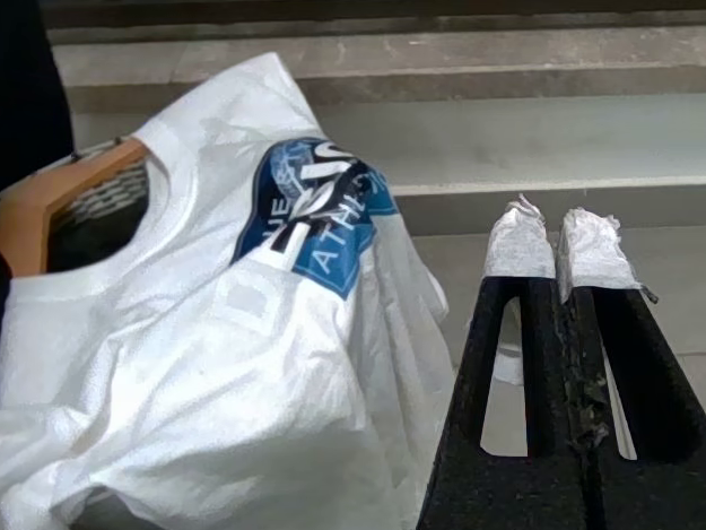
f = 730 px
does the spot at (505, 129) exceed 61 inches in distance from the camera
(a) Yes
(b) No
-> (b)
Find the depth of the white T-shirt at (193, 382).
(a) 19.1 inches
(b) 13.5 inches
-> (a)
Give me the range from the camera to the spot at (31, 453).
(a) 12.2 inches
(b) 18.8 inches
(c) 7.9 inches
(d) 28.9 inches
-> (b)
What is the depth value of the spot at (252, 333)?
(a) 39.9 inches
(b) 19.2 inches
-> (b)
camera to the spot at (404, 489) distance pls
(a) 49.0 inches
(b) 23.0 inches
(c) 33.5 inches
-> (b)
